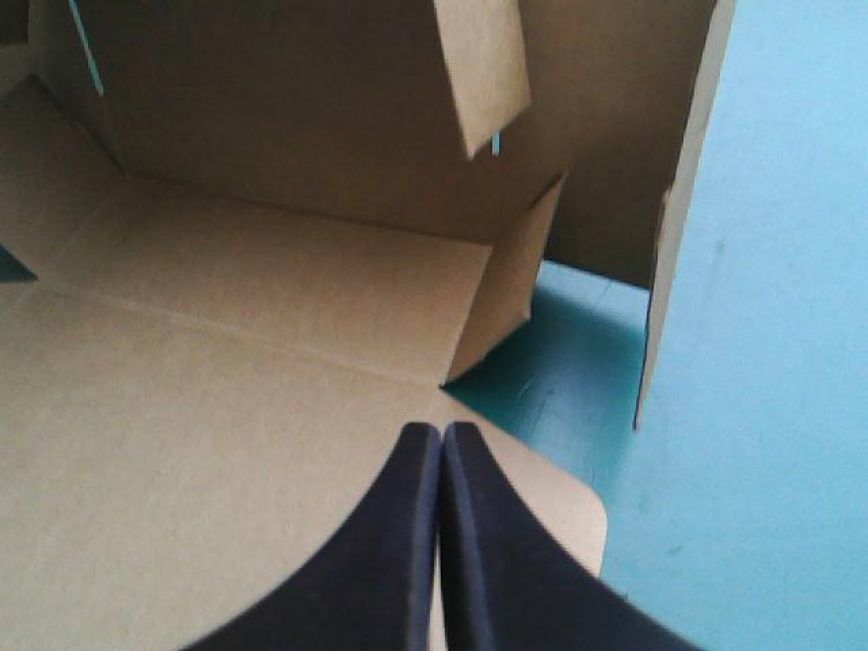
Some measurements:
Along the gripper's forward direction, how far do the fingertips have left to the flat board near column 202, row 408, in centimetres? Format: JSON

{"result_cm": 22.1}

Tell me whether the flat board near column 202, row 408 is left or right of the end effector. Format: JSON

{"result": "left"}

